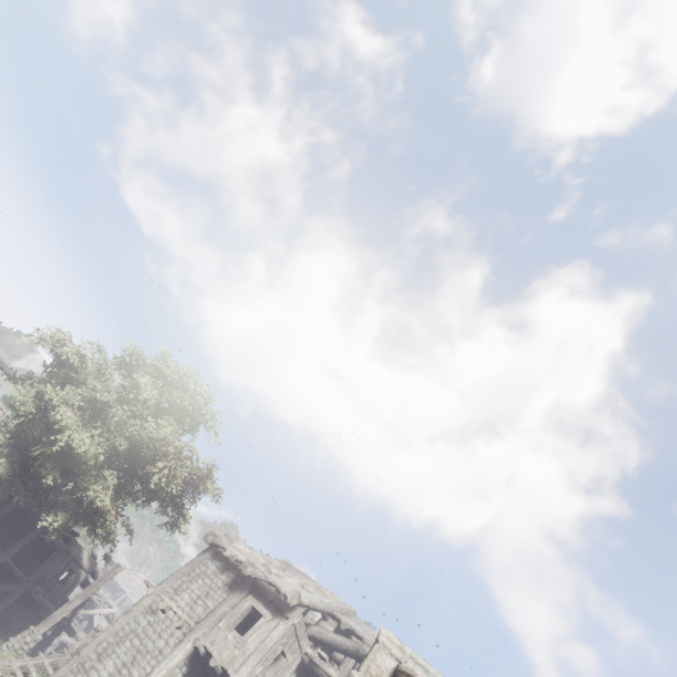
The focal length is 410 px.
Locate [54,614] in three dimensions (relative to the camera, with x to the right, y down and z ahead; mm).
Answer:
(-11956, 11694, 16382)

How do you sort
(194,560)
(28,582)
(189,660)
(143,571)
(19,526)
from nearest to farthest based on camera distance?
(189,660) < (194,560) < (28,582) < (19,526) < (143,571)

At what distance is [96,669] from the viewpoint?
13082 mm

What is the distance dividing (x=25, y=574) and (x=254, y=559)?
51.8ft

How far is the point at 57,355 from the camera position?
19.3m

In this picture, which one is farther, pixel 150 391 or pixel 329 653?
pixel 150 391

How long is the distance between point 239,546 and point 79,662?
6.78 m

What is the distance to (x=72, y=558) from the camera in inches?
1032

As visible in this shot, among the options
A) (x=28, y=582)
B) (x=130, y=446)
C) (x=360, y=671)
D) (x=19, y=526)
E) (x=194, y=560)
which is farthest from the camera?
(x=19, y=526)

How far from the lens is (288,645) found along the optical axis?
14.7 metres

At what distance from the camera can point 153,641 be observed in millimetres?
13858

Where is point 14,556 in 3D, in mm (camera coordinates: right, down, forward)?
(-19140, 13014, 23204)

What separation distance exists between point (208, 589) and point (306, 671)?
5363 mm

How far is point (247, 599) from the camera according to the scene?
15.2 metres

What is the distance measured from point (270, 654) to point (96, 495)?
8.57 meters

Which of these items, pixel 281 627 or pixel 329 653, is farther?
pixel 329 653

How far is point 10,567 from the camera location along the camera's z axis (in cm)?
2118

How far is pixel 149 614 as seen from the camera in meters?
14.7

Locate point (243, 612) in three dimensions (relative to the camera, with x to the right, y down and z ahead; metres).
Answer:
(-3.61, 10.42, 14.82)

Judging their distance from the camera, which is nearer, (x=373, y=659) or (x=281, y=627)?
(x=373, y=659)

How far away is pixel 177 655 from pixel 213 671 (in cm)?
136

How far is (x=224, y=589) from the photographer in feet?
51.2

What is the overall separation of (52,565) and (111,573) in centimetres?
1155
